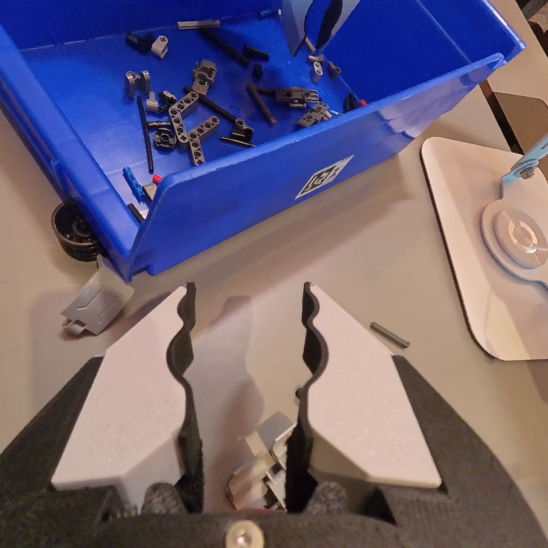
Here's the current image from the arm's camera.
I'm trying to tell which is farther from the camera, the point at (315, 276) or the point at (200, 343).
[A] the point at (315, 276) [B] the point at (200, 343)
[A] the point at (315, 276)
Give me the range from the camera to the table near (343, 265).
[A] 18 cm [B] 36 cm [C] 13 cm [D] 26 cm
[D] 26 cm
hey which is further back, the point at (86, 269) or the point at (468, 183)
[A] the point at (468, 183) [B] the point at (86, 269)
[A] the point at (468, 183)
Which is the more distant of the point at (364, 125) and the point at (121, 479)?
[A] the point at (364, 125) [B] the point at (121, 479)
[A] the point at (364, 125)
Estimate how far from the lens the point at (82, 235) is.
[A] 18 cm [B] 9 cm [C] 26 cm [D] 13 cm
[A] 18 cm
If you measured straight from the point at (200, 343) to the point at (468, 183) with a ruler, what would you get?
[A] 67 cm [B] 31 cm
[B] 31 cm
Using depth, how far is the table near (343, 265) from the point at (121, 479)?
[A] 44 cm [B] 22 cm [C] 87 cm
[B] 22 cm
